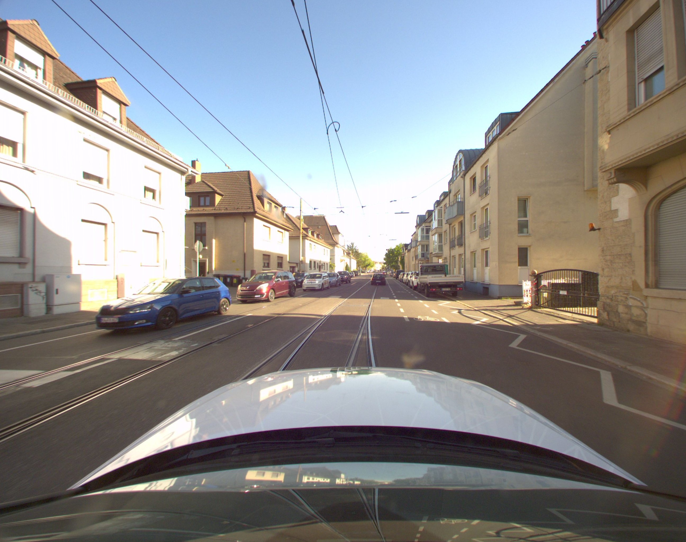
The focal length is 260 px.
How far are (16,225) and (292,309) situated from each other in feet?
31.1

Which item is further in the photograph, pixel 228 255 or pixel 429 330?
pixel 228 255

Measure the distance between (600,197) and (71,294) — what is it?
58.8ft

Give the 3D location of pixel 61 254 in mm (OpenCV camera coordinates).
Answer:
(-10602, -533, 9519)

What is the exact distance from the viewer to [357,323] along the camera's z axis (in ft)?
25.0

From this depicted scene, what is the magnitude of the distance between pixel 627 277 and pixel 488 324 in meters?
3.52

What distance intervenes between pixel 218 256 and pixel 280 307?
55.2 feet

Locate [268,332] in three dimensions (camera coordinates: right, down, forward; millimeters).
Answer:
(-2002, 1548, 6451)

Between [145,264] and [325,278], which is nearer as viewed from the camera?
[145,264]

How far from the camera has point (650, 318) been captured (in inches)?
240

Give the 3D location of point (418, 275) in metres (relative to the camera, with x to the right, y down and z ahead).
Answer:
(6.02, 0.55, 22.05)

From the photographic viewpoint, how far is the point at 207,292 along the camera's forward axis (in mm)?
8613

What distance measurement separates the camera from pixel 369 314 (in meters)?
9.47

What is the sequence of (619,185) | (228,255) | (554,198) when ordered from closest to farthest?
(619,185)
(554,198)
(228,255)

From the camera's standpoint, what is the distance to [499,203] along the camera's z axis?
47.5 ft

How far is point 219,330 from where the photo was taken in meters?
6.66

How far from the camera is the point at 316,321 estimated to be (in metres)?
7.96

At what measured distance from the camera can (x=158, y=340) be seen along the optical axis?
18.5 ft

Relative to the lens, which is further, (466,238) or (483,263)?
(466,238)

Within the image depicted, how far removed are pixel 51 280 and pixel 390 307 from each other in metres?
12.5

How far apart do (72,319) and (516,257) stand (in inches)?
768

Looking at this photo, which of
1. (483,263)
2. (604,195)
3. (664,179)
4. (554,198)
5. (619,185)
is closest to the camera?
(664,179)

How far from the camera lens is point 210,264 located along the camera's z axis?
2417 centimetres
